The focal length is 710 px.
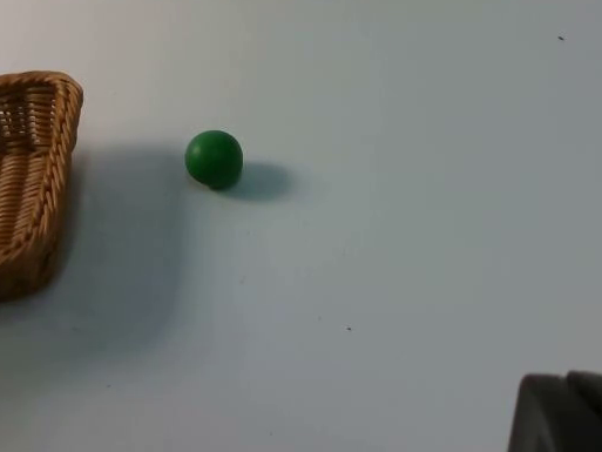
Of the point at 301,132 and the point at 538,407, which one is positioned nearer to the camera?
the point at 538,407

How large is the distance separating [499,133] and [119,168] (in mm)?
308

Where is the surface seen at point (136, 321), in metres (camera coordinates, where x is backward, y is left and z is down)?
(-0.479, 0.110, 0.064)

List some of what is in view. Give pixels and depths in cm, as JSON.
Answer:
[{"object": "ball", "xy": [214, 159], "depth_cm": 53.3}]

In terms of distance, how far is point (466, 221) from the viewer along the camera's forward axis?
20.34 inches

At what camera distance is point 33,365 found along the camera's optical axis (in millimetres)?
461

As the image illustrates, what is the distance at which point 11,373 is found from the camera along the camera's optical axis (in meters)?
0.459

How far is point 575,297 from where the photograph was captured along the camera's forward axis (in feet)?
1.530

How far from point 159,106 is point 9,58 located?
17.8 centimetres

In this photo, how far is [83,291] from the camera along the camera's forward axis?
1.637ft

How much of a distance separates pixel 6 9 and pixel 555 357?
63.9cm

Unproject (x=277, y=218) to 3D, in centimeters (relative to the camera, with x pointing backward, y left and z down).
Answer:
(-53.2, 1.8, -0.5)

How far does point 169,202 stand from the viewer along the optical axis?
0.552m

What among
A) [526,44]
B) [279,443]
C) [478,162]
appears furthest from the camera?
[526,44]

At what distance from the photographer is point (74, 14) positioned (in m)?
0.741

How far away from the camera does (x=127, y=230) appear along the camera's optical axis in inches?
21.03

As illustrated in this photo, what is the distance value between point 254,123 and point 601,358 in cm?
32.5

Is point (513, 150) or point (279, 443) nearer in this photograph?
point (279, 443)
